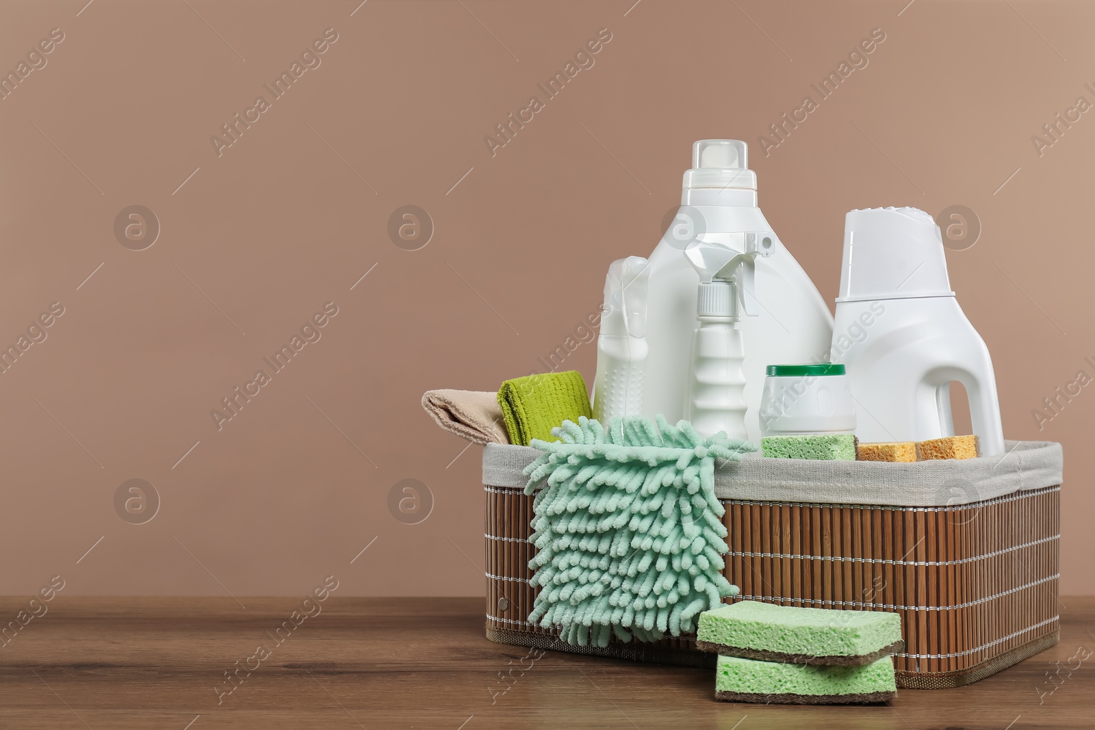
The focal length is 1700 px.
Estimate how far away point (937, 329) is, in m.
1.057
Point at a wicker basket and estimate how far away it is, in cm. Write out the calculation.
Pixel: (848, 556)
Edge pixels: (488, 552), (1054, 556)
Size in pixels = √((1054 − 488)² + (556 − 552)²) = 566 px
Physical size ≈ 32.1 cm
Depth = focal length × physical size / size in pixels = 1700 × 32.1 / 566 = 96.4 cm
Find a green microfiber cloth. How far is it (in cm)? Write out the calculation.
Pixel: (627, 530)
Edge pixels: (599, 646), (658, 416)
Size in pixels = √((658 − 599)² + (646 − 416)²) = 237 px
Physical size ≈ 14.0 cm
Depth = focal length × physical size / size in pixels = 1700 × 14.0 / 237 = 100.4 cm
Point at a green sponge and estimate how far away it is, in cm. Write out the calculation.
Pixel: (799, 634)
Edge pixels: (697, 629), (900, 638)
Size in pixels = √((900 − 697)² + (638 − 629)²) = 203 px
Physical size ≈ 10.9 cm
Depth = focal length × physical size / size in pixels = 1700 × 10.9 / 203 = 91.3 cm
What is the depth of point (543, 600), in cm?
103.9
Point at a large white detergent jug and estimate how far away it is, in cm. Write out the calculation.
Pixel: (680, 281)
Edge pixels: (724, 139), (750, 439)
Size in pixels = √((750 − 724)² + (439 − 139)²) = 301 px
Physical size ≈ 19.8 cm
Depth = focal length × physical size / size in pixels = 1700 × 19.8 / 301 = 111.8 cm
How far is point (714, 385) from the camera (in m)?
1.063
